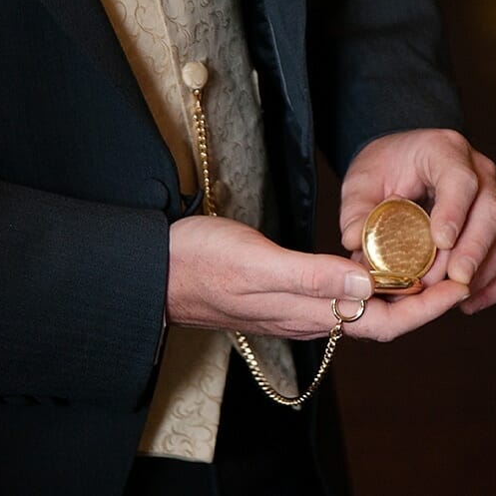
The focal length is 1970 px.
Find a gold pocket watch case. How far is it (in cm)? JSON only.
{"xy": [398, 247], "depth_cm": 115.6}
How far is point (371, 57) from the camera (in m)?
1.326
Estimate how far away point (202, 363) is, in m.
1.245
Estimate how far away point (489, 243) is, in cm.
118.0
